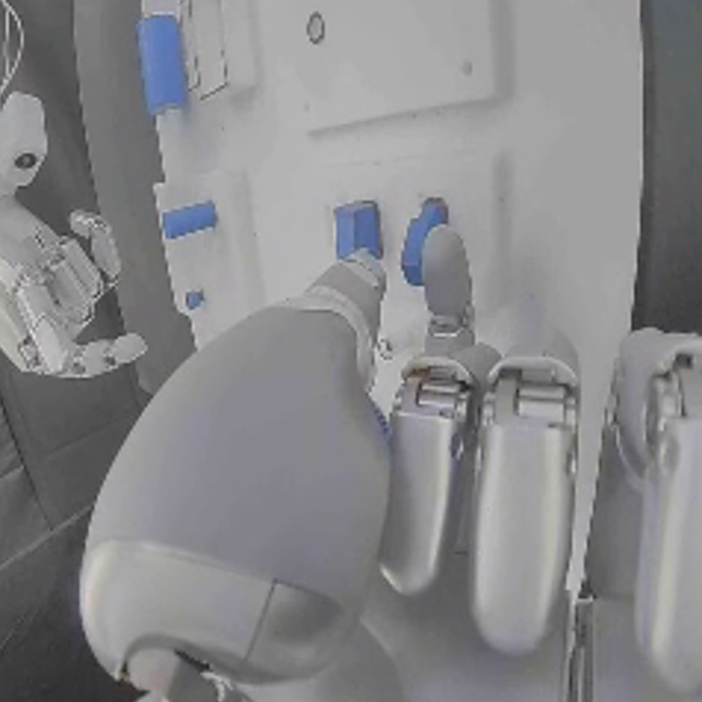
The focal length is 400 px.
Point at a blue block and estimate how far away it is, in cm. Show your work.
Location: (160, 39)
Opposite edges: (157, 15), (167, 106)
Size in pixels = √((167 - 157)² + (106 - 15)²) = 92 px
Physical size ≈ 6.1 cm
Depth = focal length · physical size / size in pixels = 400 · 6.1 / 92 = 26.5 cm
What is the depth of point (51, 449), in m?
0.927
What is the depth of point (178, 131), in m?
0.313
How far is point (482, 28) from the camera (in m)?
0.126
